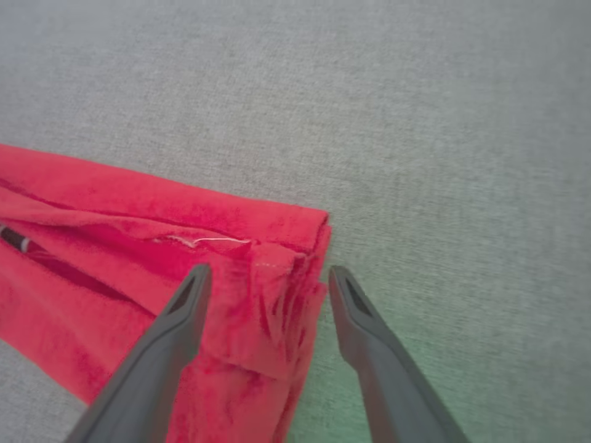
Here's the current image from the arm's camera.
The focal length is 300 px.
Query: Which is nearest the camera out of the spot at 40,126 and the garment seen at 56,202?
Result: the garment seen at 56,202
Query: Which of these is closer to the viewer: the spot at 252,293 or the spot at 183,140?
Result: the spot at 252,293
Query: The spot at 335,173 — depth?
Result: 159 millimetres
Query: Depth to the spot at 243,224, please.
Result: 137 millimetres
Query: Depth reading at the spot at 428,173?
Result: 158 millimetres
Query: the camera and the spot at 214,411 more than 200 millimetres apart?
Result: nope
